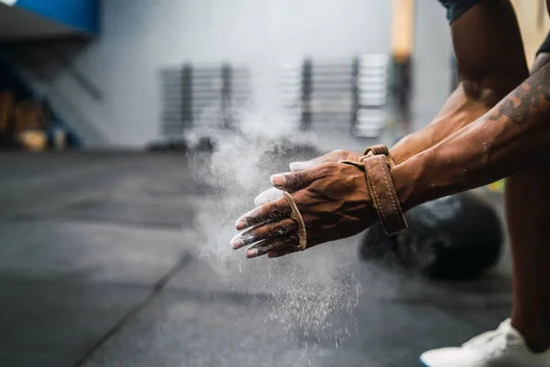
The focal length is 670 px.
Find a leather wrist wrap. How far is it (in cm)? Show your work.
Pixel: (382, 187)
Edge pixels: (369, 147), (396, 233)
Apparent size = √((396 - 369)² + (233 - 147)²) = 90 px
Actual size ≈ 11.4 cm
Depth = focal length × actual size / apparent size = 670 × 11.4 / 90 = 84.9 cm
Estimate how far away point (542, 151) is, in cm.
83.7
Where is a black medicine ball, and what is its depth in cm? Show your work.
Pixel: (441, 239)
Edge pixels: (360, 250), (501, 230)
Apparent size = √((501 - 360)² + (250 - 230)²) = 142 px
Actual size ≈ 32.8 cm
Depth = focal length × actual size / apparent size = 670 × 32.8 / 142 = 154.8 cm
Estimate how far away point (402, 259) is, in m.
1.545
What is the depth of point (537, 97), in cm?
82.8
